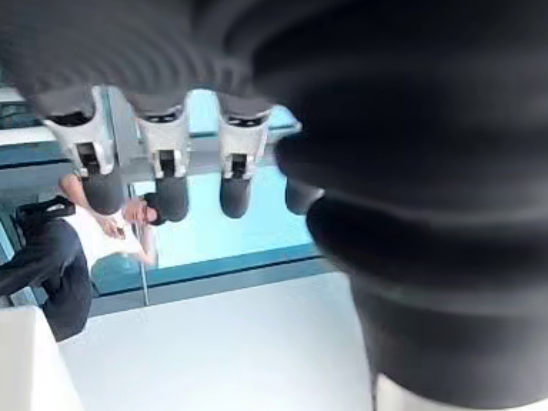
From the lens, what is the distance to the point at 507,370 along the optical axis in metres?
0.07

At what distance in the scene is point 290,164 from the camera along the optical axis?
0.256ft

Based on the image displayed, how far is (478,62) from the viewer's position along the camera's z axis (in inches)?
2.05

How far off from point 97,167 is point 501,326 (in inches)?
5.32

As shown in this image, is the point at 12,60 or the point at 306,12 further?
the point at 12,60

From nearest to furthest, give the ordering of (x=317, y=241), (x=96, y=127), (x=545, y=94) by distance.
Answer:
(x=545, y=94) → (x=317, y=241) → (x=96, y=127)

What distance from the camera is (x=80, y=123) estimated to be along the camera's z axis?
4.88 inches

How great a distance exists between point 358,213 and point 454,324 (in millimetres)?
22

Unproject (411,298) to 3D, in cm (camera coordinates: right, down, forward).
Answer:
(2.1, 1.4, 6.5)

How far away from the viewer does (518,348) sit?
0.07 meters

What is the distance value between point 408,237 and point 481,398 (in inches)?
1.31

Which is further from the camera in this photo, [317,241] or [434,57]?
[317,241]

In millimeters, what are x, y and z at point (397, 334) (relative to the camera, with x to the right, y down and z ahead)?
(21, 21, 71)

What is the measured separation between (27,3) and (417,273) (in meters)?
0.07

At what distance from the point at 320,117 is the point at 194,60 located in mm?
27

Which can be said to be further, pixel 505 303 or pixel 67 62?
pixel 67 62

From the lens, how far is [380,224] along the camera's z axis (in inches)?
2.61

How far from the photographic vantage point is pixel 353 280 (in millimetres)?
73

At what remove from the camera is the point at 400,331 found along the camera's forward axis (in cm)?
7.0

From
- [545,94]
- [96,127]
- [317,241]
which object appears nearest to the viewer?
[545,94]

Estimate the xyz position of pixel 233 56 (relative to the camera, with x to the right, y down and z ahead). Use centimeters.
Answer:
(-0.7, -2.4, 7.4)

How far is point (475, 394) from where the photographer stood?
72 mm

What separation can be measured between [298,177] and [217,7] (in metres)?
0.03
